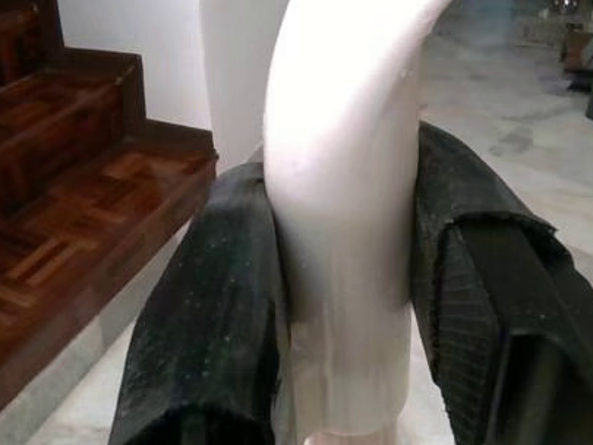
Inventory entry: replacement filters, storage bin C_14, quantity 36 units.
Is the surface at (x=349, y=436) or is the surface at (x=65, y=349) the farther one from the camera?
the surface at (x=65, y=349)
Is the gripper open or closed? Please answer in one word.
Closed
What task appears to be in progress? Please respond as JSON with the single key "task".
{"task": "grasping a smooth, white, curved object"}
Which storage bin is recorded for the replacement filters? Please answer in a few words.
Storage bin C_14
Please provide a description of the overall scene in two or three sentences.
A smooth, white, curved object stands upright between two black gripper fingers in an indoor space. Dark brown wooden steps with a parquet pattern are on the left, beside a white wall. The floor is pale and marbled, and some indistinct items are visible in the background at the upper right.
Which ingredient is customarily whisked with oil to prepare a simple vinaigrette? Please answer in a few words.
Vinegar
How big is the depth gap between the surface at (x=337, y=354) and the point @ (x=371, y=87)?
27mm
